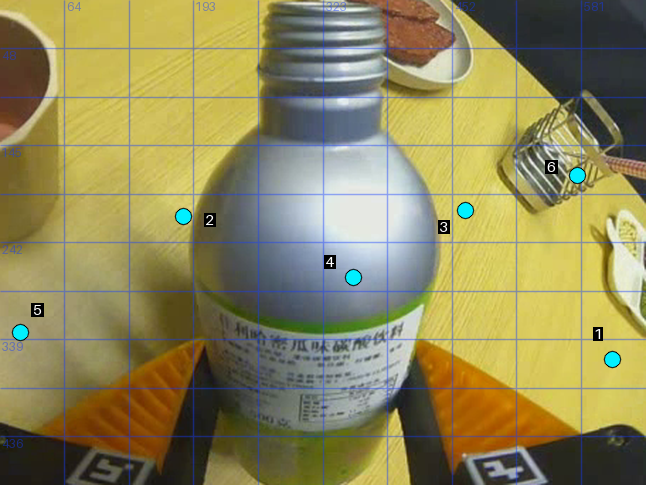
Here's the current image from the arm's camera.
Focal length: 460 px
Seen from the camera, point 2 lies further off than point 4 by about 164 mm.
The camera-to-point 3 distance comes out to 364 mm.
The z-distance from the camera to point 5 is 195 mm.
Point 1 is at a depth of 381 mm.
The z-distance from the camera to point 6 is 384 mm.
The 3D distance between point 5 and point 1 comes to 476 mm.
